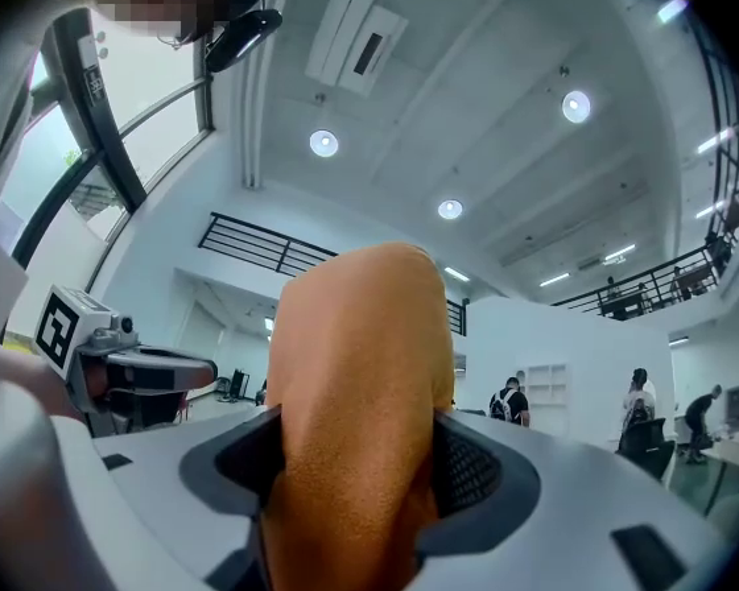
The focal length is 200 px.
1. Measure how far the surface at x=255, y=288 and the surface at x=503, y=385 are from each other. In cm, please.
492.6
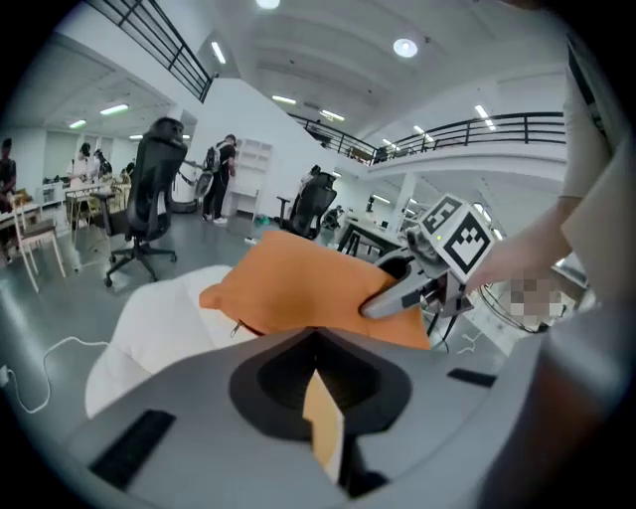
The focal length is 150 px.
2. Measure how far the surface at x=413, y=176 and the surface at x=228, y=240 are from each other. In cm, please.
448.3
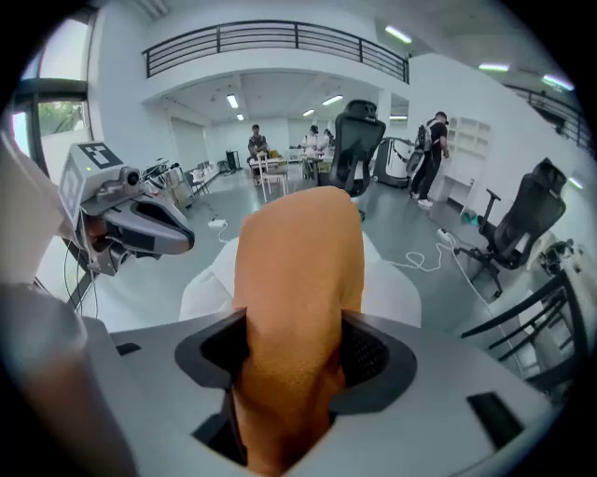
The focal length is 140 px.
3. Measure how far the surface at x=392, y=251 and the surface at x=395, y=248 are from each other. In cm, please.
6.9
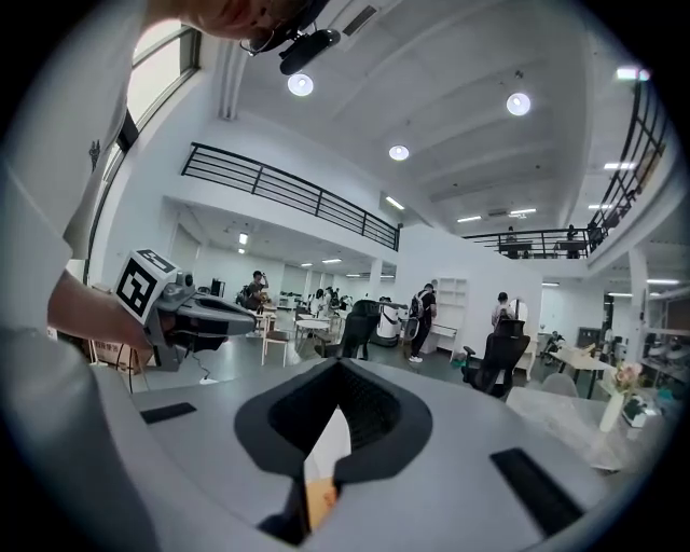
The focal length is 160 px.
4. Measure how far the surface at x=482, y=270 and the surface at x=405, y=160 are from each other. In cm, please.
459.6
